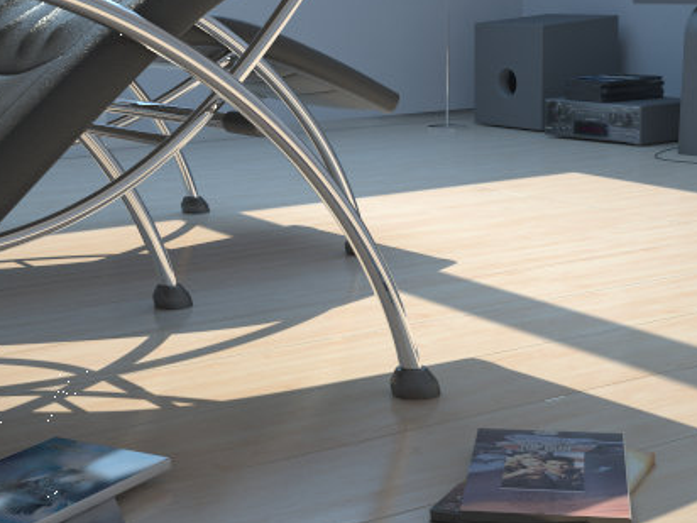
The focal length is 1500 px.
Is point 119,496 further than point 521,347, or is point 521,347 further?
point 521,347

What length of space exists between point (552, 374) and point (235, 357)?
521 millimetres

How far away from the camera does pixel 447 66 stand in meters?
5.92

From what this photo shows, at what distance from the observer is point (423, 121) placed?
623 centimetres

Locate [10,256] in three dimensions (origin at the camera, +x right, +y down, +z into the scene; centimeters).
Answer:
(-77, -1, 340)

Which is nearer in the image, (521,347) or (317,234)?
(521,347)

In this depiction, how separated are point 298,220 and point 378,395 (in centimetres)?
161

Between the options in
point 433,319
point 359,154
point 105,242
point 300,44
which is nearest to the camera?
point 433,319

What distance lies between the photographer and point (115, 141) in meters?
5.43

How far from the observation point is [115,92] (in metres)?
1.94

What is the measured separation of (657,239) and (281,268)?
908 mm

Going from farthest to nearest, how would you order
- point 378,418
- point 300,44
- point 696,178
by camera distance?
point 696,178
point 300,44
point 378,418

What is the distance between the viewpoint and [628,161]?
4.89m

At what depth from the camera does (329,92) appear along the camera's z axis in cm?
348

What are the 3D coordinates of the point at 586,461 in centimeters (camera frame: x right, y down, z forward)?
(29, 25, 187)

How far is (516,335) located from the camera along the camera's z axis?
2.62 meters

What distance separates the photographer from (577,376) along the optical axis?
92.7 inches

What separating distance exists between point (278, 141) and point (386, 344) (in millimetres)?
622

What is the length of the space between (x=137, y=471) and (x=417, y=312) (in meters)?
1.05

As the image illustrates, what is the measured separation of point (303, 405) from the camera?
7.26 feet

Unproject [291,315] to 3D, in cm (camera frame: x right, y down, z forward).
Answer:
(-11, 10, 279)

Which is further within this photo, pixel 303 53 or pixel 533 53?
pixel 533 53

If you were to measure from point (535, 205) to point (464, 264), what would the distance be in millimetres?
839
